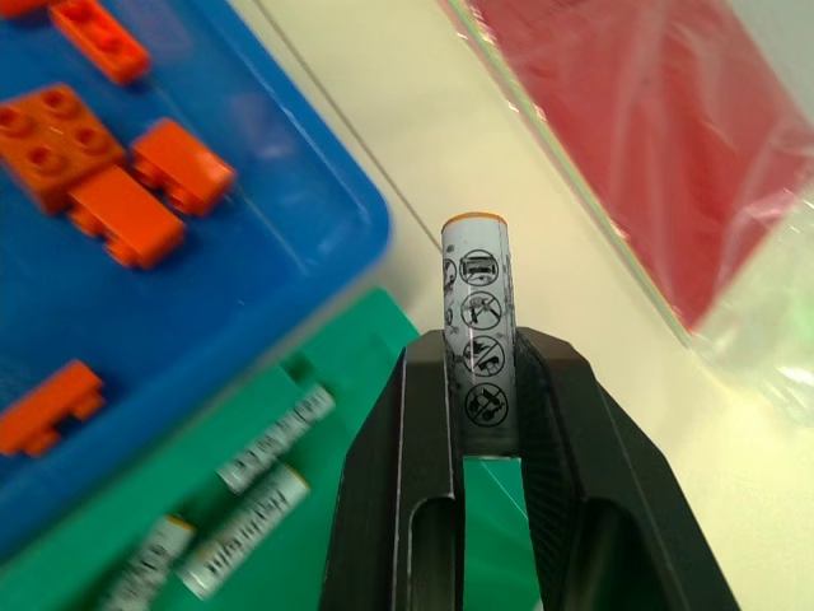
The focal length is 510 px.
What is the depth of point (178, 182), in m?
0.19
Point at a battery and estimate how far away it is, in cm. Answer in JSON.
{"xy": [281, 490], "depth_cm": 18.1}
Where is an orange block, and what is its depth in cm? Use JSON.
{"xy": [173, 162], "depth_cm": 18.8}
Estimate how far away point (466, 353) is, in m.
0.09
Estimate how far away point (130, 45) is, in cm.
19.4
